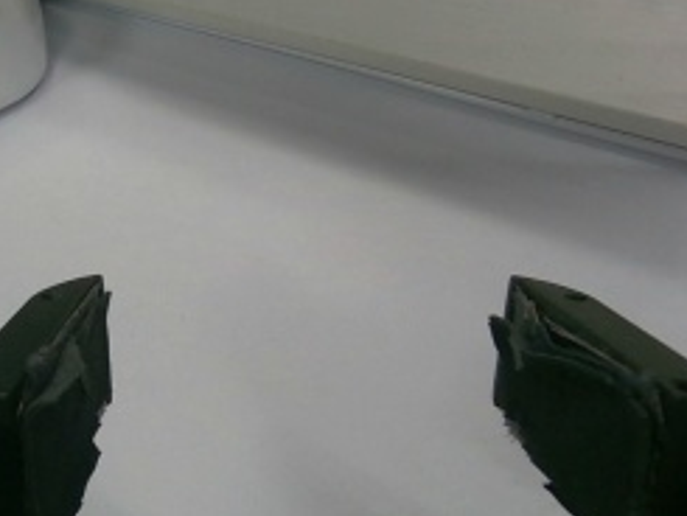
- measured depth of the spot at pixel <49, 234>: 25 cm
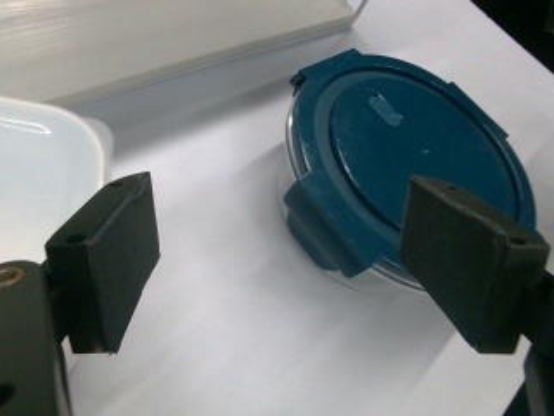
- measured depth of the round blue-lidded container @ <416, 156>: 20 cm
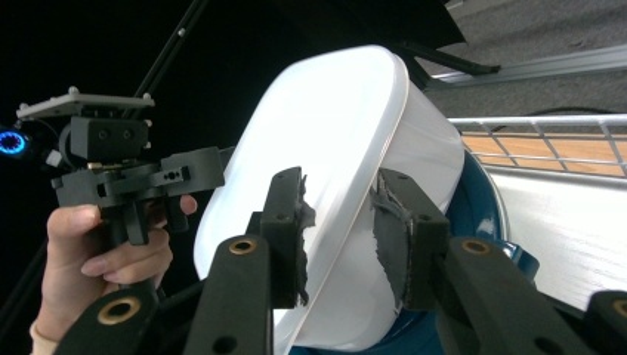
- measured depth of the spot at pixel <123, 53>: 96 cm
